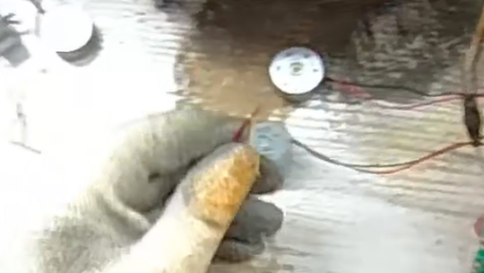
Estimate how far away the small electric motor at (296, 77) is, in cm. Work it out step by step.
Edges: (268, 73), (325, 73)
Actual size ~ 2.7 cm
Size in pixels = 325 - 268 = 57 px
Focal length ~ 700 px
Depth = focal length * actual size / size in pixels = 700 * 2.7 / 57 = 33.2 cm
